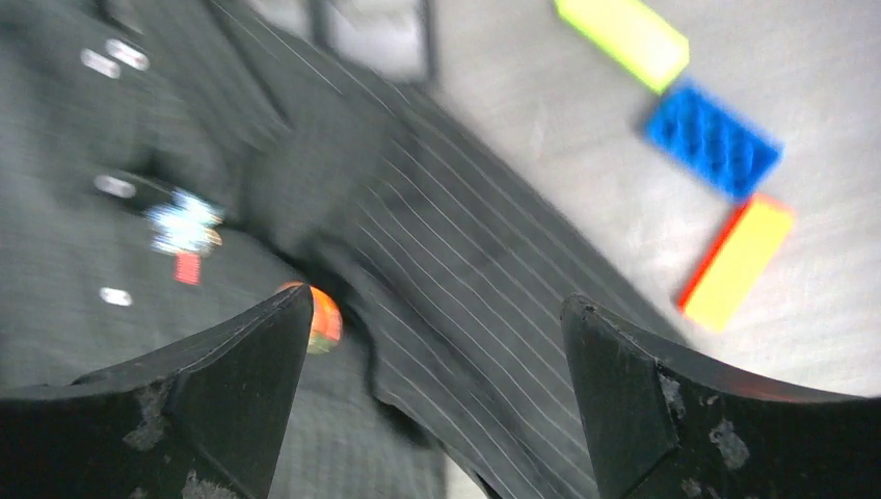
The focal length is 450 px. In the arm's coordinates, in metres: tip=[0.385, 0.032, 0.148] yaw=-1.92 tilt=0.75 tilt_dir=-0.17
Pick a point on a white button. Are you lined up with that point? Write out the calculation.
White button: pixel (92, 59)
Where the gripper would land, going straight down: (474, 245)
Gap right in the picture ≈ -0.259 m
Gap up in the picture ≈ 0.122 m
Picture right, in the arm's axes = (cos(yaw), sin(yaw)) = (cos(-1.92), sin(-1.92)) = (-0.342, -0.940)
Picture up, in the arm's axes = (-sin(yaw), cos(yaw)) = (0.940, -0.342)
Move = gap right × picture right + gap up × picture up = -0.259 × (-0.342, -0.940) + 0.122 × (0.940, -0.342) = (0.203, 0.202) m
Goal = tip + move = (0.385, 0.032) + (0.203, 0.202) = (0.588, 0.234) m
Length of the move = √(0.203² + 0.202²) = 0.286 m
Lined up (within 0.02 m)? 0.286 ≥ 0.02, so no
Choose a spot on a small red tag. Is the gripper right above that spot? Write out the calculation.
Small red tag: pixel (188, 264)
Where the gripper would land, going straight down: (474, 245)
Gap right in the picture ≈ -0.182 m
Gap up in the picture ≈ -0.013 m
Picture right, in the arm's axes = (cos(yaw), sin(yaw)) = (cos(-1.92), sin(-1.92)) = (-0.342, -0.940)
Picture up, in the arm's axes = (-sin(yaw), cos(yaw)) = (0.940, -0.342)
Move = gap right × picture right + gap up × picture up = -0.182 × (-0.342, -0.940) + (-0.013) × (0.940, -0.342) = (0.050, 0.176) m
Goal = tip + move = (0.385, 0.032) + (0.050, 0.176) = (0.435, 0.208) m
Length of the move = √(0.050² + 0.176²) = 0.183 m
Lined up (within 0.02 m)? 0.183 ≥ 0.02, so no
